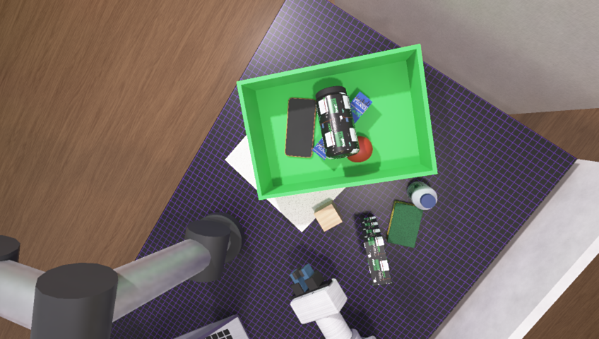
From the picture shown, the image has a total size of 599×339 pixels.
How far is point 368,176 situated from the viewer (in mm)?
746

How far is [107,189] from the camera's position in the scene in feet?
6.002

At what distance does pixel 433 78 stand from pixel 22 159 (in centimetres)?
216.3

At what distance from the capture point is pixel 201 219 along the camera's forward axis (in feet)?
2.832

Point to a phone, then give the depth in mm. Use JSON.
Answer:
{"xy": [300, 127], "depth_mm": 819}

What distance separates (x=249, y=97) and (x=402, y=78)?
35.8cm

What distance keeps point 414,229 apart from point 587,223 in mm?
325

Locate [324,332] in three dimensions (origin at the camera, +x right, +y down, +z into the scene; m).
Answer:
(0.054, 0.347, 0.716)

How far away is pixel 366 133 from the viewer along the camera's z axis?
80.7 cm

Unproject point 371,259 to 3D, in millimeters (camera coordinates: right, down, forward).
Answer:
(145, 180, 671)

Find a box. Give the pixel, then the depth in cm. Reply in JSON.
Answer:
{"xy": [375, 251], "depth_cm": 66.8}

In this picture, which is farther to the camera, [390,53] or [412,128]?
[412,128]

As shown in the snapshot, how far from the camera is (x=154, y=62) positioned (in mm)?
1702

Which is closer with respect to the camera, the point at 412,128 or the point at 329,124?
the point at 329,124

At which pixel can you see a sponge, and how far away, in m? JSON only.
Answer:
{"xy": [404, 224], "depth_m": 0.799}

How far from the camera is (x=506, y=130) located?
767mm

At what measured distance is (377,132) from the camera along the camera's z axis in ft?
2.636

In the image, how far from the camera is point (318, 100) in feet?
2.365

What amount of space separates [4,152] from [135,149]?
0.796 metres

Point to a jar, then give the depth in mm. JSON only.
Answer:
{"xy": [336, 123], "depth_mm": 698}

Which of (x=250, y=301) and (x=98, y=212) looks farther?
(x=98, y=212)
